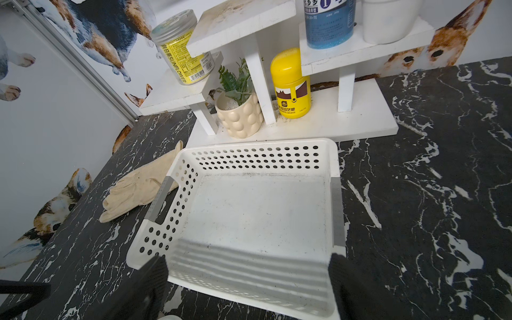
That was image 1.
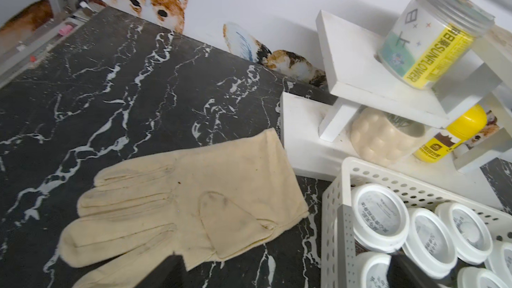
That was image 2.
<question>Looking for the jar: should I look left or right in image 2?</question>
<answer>right</answer>
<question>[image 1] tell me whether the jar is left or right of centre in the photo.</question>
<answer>left</answer>
